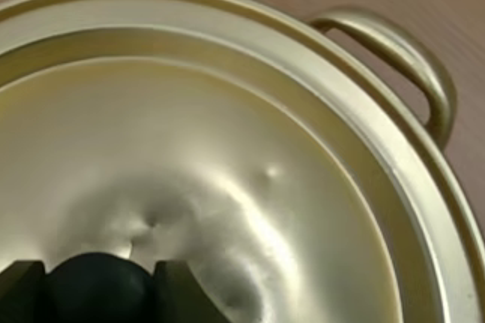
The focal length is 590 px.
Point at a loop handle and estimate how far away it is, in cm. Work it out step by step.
Location: (409, 65)
Edges: (339, 9), (454, 117)
Size in pixels = sqrt((454 - 339)^2 + (117 - 9)^2) = 158 px
Real size: about 4.0 cm
Distance = focal length * real size / size in pixels = 590 * 4.0 / 158 = 14.9 cm
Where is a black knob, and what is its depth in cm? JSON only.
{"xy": [101, 316], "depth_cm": 11.5}
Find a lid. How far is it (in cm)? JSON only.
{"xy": [168, 131], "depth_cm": 14.7}
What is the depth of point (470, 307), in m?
0.132
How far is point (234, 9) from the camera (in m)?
0.145
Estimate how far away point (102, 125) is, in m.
0.148
